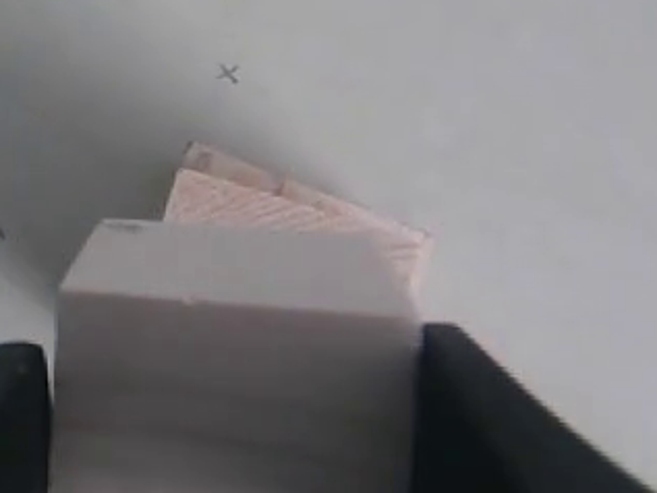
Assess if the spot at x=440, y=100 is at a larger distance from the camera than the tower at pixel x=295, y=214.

Yes.

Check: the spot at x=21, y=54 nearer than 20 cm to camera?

No.

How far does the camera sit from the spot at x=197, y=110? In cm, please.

38.5 cm.

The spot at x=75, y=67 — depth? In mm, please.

382 mm.

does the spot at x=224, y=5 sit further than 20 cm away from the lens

Yes.

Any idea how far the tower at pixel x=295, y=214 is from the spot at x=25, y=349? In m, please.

0.139 m.

